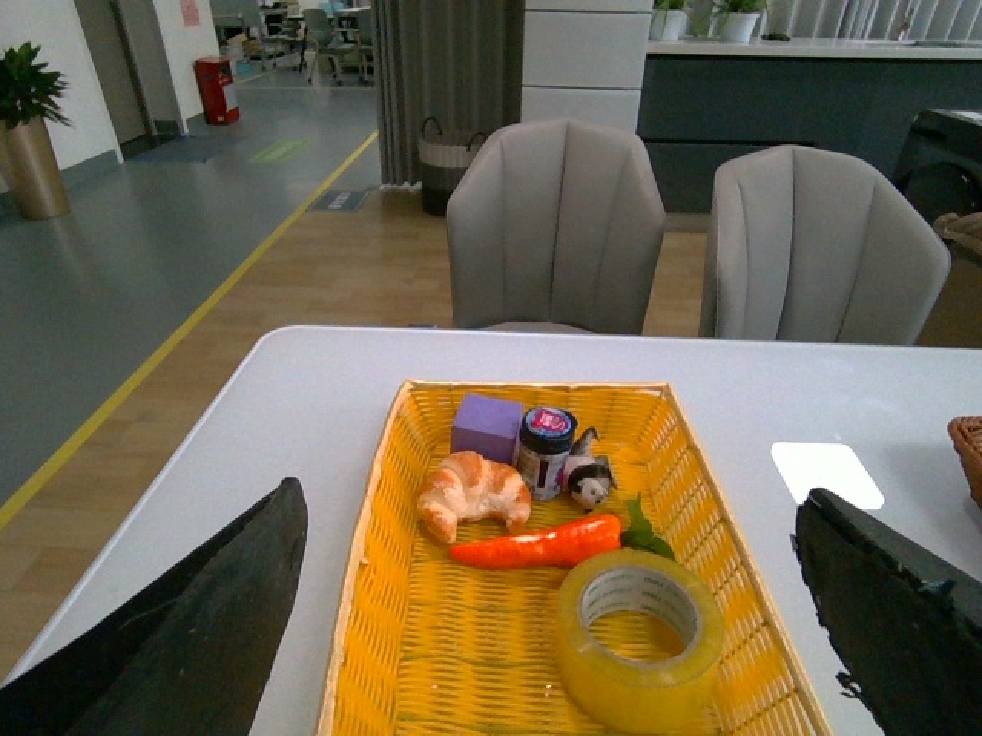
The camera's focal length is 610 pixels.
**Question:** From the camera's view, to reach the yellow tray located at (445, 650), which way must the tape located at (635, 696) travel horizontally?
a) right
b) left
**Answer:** b)

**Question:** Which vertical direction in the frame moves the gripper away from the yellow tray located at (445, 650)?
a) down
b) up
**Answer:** b)

